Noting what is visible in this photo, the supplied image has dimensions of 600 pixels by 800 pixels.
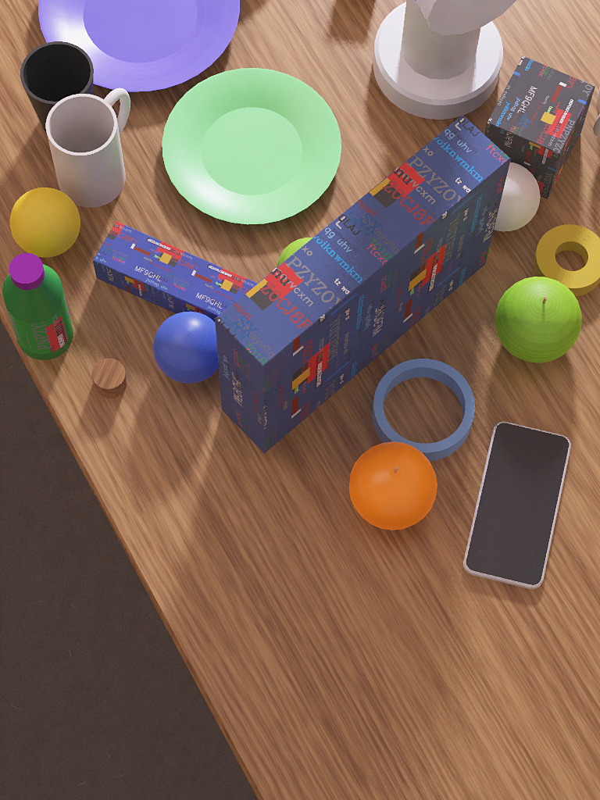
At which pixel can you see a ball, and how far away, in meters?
[187,348], 1.632 meters

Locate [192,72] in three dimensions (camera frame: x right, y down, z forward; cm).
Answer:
(-10.7, -32.7, 179.4)

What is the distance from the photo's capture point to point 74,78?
69.44 inches

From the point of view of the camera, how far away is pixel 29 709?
224.1 cm

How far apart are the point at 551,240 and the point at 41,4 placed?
568mm

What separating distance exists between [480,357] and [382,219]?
0.233 m

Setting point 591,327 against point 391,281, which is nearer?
point 391,281

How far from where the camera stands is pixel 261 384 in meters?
1.513

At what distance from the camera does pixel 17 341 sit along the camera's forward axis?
66.99 inches

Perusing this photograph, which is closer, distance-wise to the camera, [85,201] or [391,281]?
[391,281]

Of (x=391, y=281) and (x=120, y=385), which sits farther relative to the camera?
(x=120, y=385)

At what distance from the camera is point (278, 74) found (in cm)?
179.8

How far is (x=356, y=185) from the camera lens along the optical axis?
1770mm

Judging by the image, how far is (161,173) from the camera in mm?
1772

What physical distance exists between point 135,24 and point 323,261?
45.8cm

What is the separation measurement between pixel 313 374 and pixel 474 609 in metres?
0.256

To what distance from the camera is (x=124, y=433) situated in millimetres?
1668

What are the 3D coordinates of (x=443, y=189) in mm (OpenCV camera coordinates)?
(123, -180, 1537)
